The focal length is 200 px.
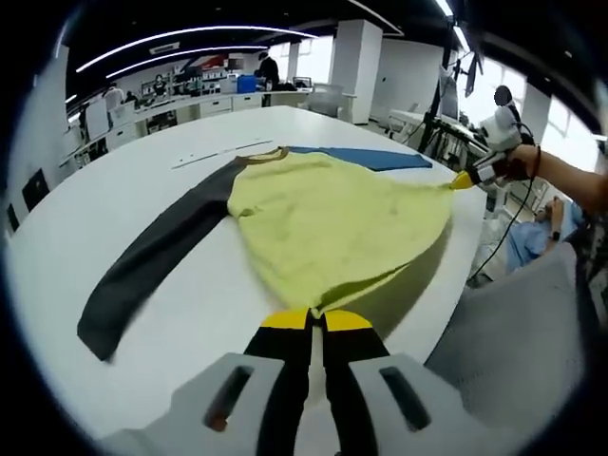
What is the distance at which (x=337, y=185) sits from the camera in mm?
356

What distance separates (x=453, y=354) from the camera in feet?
0.447

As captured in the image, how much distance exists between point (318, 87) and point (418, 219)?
299.6cm

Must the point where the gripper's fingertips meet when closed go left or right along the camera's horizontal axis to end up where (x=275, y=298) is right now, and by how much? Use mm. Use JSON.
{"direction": "left", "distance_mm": 37}

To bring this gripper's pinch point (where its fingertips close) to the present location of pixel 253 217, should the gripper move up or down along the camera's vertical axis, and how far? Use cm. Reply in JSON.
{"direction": "up", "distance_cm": 6.0}

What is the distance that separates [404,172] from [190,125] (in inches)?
34.98

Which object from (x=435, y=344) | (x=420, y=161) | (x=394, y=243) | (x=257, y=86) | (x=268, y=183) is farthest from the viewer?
(x=257, y=86)

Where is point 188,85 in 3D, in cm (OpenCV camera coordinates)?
(-329.7, -365.4, 357.6)

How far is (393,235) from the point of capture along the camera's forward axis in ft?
0.822

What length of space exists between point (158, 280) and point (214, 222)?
0.118 m

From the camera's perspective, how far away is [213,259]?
0.220m

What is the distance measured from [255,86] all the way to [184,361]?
2764 millimetres

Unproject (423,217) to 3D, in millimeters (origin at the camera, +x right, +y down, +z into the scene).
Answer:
(168, -11, 274)

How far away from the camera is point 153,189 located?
32.0cm

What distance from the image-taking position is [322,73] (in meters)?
4.393

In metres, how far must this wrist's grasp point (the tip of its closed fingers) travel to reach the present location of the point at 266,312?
0.080

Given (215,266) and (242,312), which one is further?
(215,266)

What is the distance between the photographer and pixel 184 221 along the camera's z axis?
25.1 cm

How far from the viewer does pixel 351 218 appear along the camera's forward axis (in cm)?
28.4

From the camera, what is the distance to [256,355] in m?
0.064

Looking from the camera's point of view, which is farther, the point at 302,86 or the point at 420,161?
the point at 302,86

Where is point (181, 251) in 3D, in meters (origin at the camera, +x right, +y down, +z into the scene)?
(-0.171, 0.035, 0.219)

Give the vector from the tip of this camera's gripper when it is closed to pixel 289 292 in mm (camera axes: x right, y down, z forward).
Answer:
(-21, 15, 61)

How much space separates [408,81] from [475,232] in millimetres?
4944

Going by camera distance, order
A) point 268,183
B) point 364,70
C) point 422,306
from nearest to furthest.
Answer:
point 422,306
point 268,183
point 364,70

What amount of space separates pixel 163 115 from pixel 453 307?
16.865ft

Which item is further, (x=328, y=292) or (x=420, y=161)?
(x=420, y=161)
